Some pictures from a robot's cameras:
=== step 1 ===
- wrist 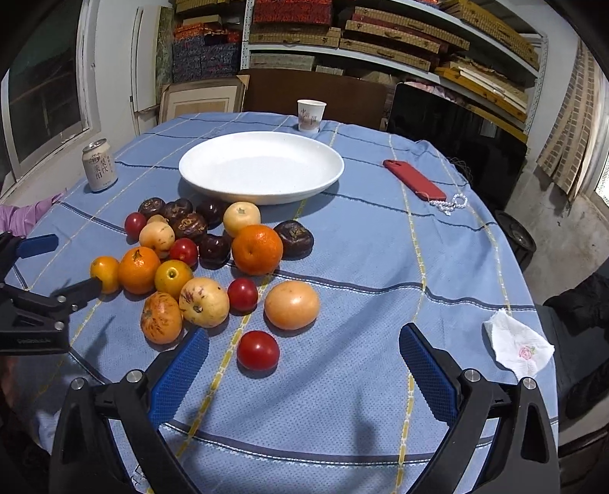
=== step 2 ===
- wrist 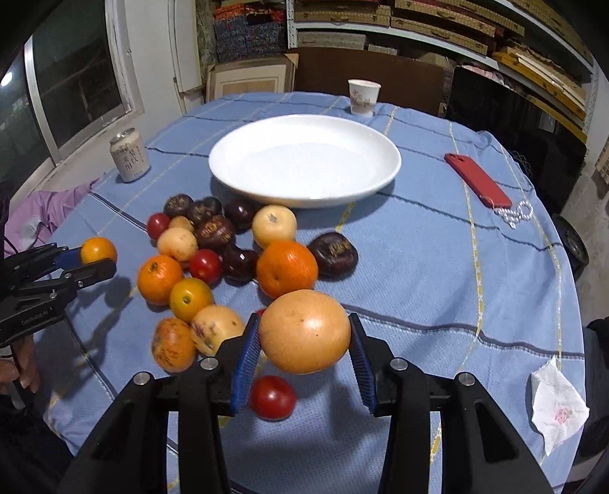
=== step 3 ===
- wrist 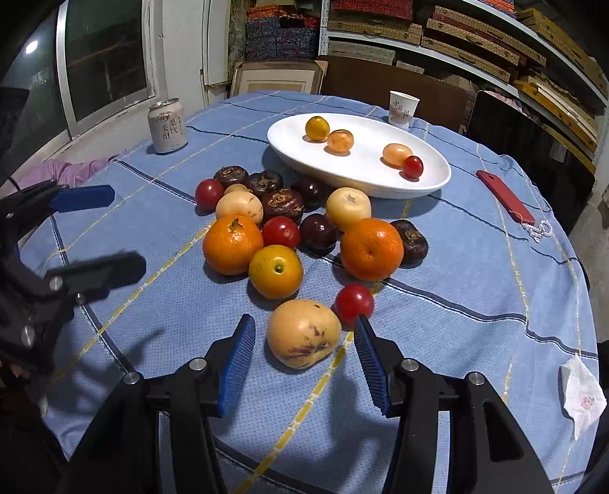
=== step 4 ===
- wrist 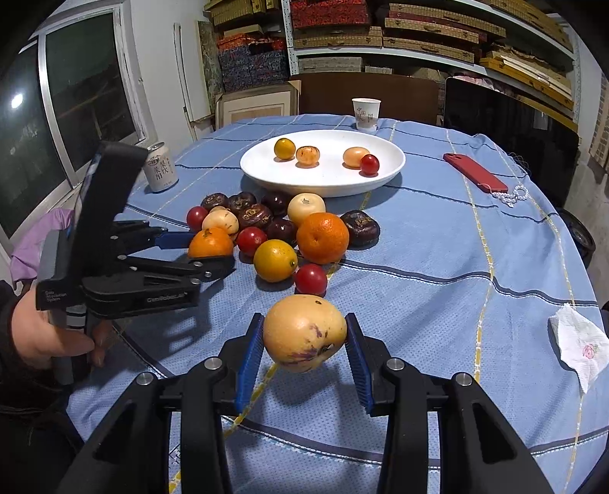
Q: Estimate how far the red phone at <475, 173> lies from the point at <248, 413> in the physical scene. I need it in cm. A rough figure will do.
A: 48
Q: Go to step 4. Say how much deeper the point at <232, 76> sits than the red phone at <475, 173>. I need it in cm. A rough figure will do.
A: 103
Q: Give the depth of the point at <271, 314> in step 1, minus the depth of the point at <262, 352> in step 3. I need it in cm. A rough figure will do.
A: 4
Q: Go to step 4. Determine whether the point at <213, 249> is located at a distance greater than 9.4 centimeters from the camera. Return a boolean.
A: true
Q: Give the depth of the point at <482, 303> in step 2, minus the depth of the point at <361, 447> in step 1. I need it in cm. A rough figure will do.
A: 5
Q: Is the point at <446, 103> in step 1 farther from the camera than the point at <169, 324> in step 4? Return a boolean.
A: true
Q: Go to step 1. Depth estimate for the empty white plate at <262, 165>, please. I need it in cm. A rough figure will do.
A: 38
